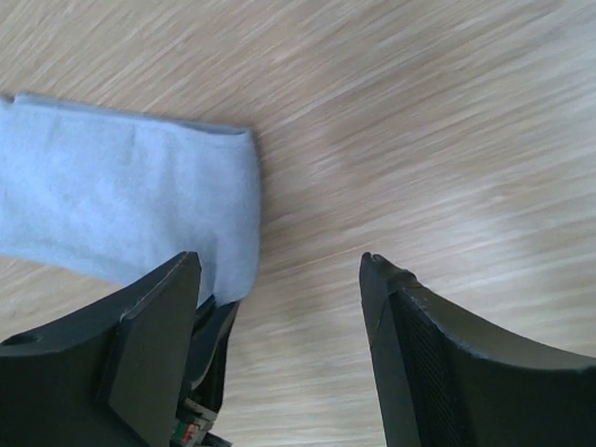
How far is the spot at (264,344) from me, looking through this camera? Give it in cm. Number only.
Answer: 33.3
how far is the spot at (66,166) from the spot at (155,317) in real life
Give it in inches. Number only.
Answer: 11.9
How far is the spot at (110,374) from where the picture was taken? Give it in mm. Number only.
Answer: 74
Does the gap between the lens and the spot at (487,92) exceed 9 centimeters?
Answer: Yes.
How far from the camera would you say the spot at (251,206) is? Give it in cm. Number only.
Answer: 28.6
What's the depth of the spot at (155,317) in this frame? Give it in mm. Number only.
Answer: 98
